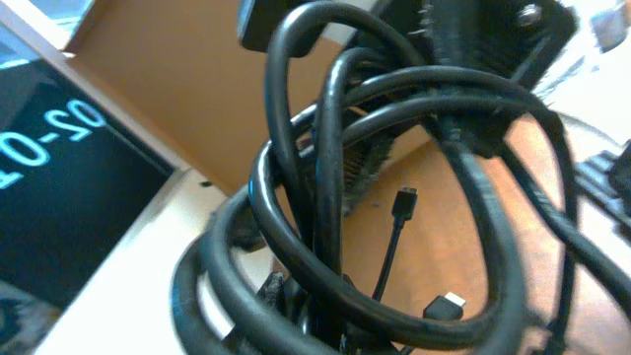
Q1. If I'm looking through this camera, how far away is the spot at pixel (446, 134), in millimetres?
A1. About 116 mm.

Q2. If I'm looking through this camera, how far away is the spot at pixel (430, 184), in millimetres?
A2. About 757 mm.

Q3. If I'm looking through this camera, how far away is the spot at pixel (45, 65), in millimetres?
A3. About 833 mm.

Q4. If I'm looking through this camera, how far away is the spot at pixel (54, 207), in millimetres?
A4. About 652 mm.

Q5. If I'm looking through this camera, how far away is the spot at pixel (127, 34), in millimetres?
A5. About 784 mm.

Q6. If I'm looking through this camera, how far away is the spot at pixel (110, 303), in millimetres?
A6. About 584 mm.

